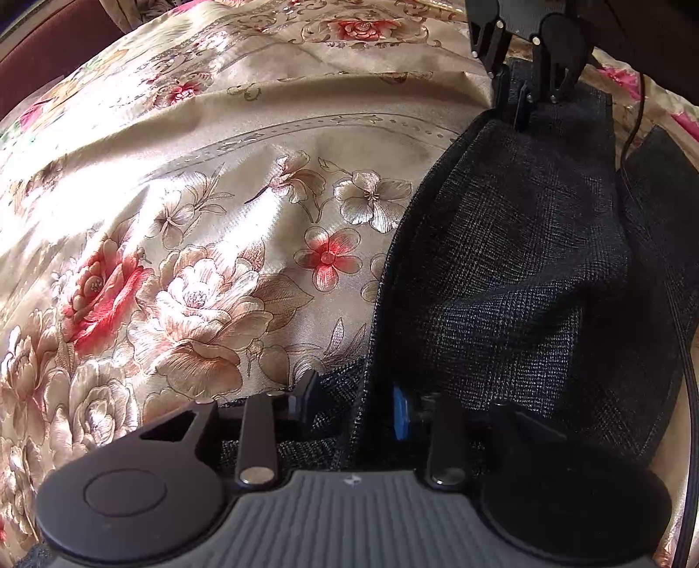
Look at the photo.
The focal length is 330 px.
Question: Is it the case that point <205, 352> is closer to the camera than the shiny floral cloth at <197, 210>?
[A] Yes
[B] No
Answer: A

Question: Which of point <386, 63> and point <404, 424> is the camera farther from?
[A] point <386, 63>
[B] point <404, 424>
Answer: A

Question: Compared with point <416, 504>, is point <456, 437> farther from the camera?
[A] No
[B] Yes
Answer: B

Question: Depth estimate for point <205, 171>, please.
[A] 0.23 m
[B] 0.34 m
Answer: A

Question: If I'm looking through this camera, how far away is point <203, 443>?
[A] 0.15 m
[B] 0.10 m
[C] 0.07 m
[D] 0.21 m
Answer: C

